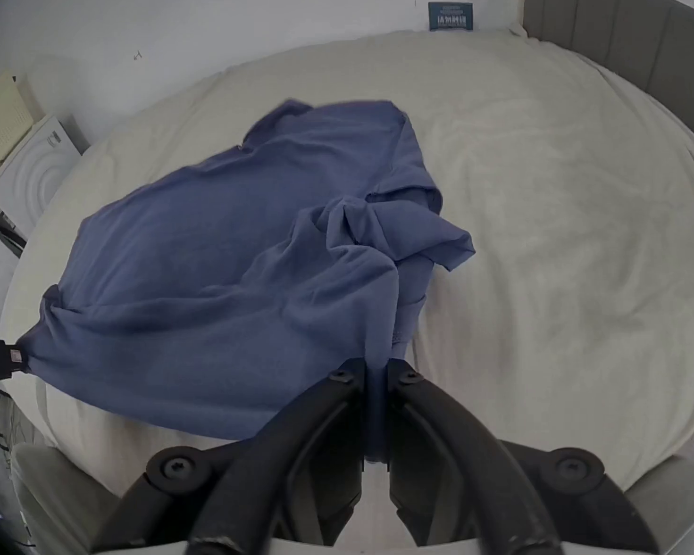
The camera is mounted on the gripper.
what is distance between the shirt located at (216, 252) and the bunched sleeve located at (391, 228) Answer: 167 mm
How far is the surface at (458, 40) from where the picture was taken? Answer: 494 mm
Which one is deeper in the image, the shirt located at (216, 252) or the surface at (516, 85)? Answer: the surface at (516, 85)
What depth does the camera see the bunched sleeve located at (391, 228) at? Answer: 165 mm
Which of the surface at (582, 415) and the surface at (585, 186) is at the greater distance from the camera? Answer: the surface at (585, 186)
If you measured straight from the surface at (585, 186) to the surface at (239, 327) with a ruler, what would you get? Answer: 357 mm
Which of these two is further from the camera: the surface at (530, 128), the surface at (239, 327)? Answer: the surface at (530, 128)
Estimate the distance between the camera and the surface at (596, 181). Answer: 195 mm
